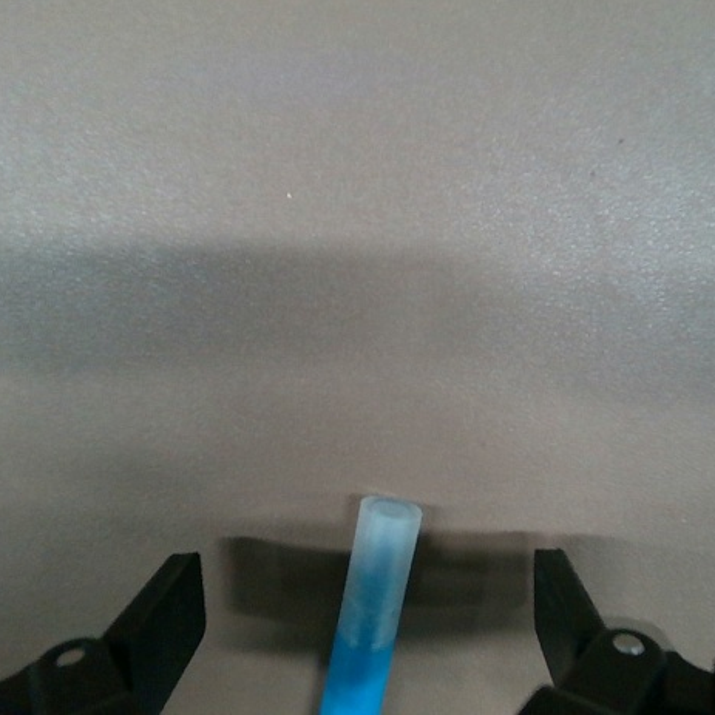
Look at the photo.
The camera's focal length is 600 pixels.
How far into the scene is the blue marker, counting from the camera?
0.149m

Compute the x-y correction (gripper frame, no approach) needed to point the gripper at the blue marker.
0.001m right; 0.003m down

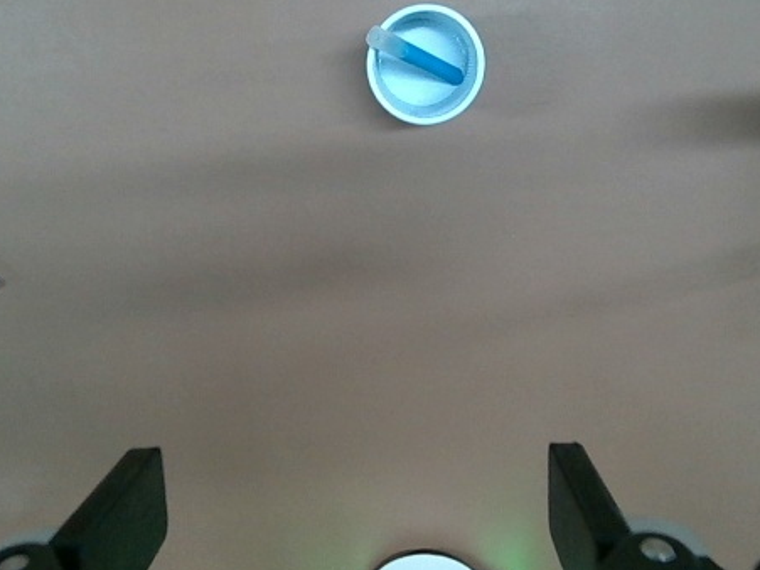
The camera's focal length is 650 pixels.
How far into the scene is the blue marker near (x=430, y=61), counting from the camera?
0.561m

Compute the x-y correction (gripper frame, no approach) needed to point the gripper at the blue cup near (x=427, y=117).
0.035m right; 0.098m up

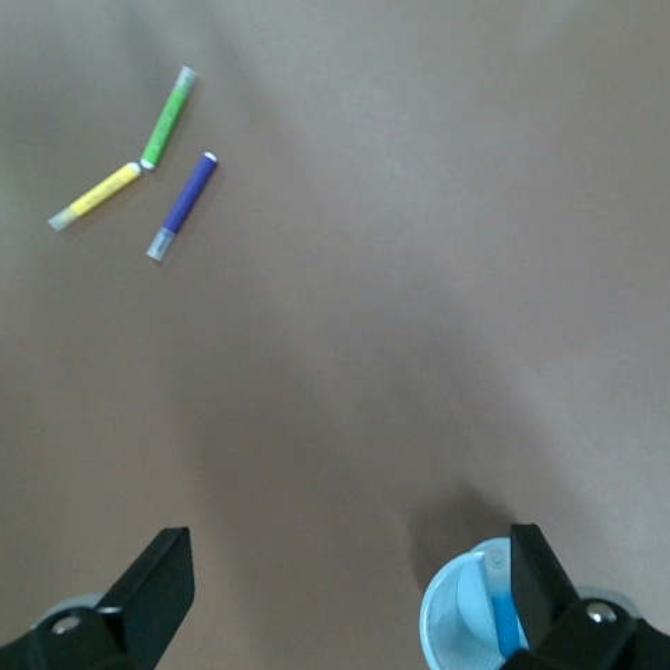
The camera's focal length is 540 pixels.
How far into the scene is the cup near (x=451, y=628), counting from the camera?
0.368m

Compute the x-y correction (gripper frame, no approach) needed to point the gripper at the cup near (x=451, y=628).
0.057m right; 0.163m down

